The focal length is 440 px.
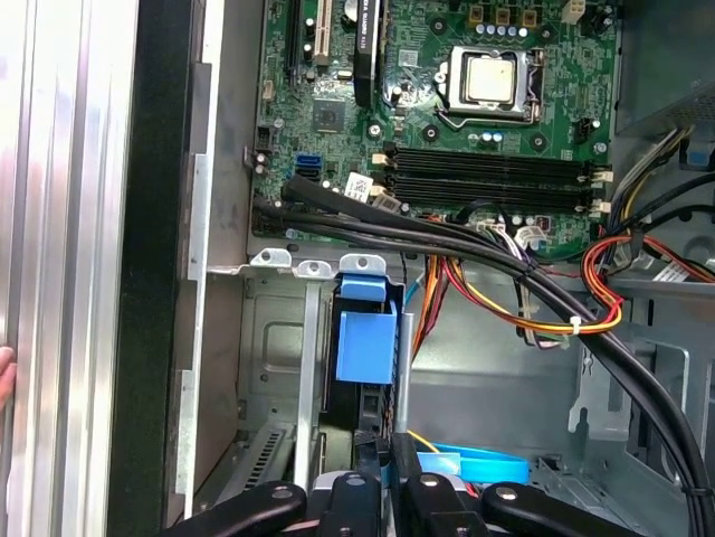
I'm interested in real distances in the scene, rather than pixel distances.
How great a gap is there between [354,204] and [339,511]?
16.6 centimetres

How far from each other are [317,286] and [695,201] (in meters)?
0.302

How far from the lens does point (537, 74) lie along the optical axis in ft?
0.995

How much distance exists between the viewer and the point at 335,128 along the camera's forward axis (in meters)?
0.303

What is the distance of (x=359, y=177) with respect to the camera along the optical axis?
0.790ft

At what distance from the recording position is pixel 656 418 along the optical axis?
0.661 ft

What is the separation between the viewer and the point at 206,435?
22.9cm

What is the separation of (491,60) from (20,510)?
0.467 meters

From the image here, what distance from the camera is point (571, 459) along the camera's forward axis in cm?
32.0

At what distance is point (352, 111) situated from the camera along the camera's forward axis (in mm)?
303

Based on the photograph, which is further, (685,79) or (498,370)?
(498,370)

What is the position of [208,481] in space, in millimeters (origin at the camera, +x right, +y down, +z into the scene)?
(-80, 111, 234)

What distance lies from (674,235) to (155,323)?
1.130ft

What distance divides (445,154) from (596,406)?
18.5cm

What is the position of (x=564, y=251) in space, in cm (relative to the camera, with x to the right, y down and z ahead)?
(14.4, -1.6, 30.7)

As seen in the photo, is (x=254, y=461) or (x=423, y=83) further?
(x=423, y=83)

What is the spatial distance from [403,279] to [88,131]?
0.253 meters

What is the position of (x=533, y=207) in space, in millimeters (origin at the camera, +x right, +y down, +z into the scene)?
(119, -45, 299)

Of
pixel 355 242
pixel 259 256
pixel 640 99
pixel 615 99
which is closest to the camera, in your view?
pixel 259 256

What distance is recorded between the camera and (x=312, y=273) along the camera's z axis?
163 mm

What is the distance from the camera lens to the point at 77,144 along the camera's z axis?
0.320 m

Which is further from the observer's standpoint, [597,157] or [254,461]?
[597,157]

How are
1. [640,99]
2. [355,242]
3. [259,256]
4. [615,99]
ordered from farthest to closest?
[615,99], [640,99], [355,242], [259,256]
